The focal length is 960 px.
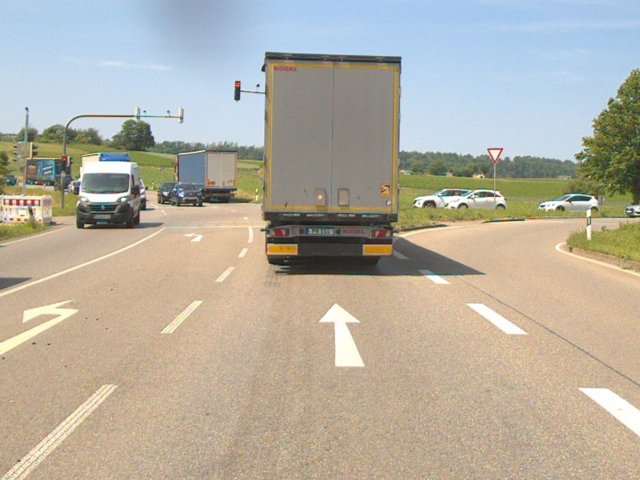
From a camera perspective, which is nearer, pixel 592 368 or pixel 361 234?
pixel 592 368

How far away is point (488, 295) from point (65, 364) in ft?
25.9

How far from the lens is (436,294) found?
49.2ft

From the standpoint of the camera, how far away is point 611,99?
75.3 metres

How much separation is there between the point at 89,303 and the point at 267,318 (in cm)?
284

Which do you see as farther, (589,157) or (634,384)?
(589,157)

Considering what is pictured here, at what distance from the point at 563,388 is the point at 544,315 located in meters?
4.85

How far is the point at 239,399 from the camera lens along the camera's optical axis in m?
7.27

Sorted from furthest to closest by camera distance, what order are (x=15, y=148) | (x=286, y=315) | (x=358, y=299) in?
(x=15, y=148), (x=358, y=299), (x=286, y=315)

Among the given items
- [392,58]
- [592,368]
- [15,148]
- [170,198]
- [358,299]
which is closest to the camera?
[592,368]

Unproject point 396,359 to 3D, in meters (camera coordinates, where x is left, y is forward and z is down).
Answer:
(-0.72, 9.09, 1.07)

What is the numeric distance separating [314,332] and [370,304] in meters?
2.81

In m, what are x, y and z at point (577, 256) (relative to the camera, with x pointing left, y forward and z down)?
(-6.72, 24.90, 0.42)

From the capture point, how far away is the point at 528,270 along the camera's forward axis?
19731 mm

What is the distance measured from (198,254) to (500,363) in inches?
587

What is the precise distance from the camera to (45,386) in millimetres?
7542

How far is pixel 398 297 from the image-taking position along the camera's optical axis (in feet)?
47.8

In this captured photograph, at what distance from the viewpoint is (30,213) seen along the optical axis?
134ft

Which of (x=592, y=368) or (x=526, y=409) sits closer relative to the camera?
(x=526, y=409)

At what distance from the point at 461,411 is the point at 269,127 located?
11231 mm

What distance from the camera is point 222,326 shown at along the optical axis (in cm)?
1109

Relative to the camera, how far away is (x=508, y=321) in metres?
11.8

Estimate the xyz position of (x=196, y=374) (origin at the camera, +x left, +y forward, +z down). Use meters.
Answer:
(1.03, 8.19, 1.07)
